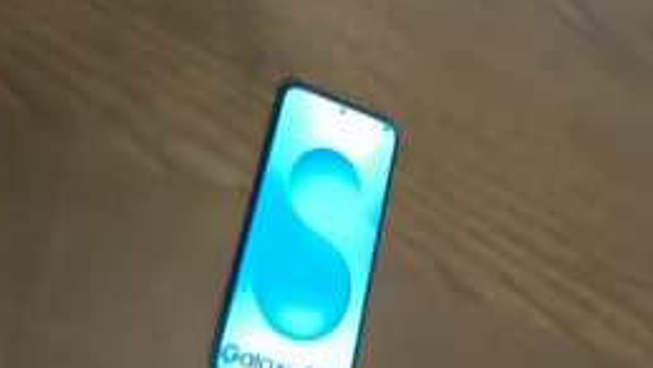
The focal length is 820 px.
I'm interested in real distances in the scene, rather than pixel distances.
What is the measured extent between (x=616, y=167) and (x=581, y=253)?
0.071m

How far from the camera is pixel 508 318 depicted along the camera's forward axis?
1.627 ft

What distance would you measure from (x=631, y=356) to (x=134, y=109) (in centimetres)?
34.9

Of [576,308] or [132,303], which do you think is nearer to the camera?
[132,303]

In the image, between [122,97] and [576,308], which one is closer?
[122,97]

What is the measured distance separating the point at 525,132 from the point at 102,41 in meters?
0.274

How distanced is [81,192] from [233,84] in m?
0.099

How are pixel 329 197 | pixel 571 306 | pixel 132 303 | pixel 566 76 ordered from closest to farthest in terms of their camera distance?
pixel 132 303, pixel 329 197, pixel 571 306, pixel 566 76

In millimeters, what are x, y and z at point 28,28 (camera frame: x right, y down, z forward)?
(-144, -75, 385)

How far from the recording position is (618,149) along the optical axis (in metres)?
0.568

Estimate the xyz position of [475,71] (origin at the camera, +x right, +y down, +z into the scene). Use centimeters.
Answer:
(9.4, -7.2, 51.8)

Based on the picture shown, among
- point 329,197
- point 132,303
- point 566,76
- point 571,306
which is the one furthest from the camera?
point 566,76

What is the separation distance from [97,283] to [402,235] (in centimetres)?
17.2

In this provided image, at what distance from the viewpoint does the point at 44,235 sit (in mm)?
375

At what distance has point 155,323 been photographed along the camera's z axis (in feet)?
1.295

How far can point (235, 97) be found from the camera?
1.421 feet

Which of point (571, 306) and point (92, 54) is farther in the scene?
point (571, 306)

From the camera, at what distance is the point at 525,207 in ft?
1.698

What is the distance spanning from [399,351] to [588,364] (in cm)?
13.8

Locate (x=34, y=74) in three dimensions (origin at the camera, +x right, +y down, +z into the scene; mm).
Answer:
(-140, -53, 383)

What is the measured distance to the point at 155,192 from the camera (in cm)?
40.4

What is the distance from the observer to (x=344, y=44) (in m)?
0.472

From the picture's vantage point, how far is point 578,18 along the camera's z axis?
1.880 ft
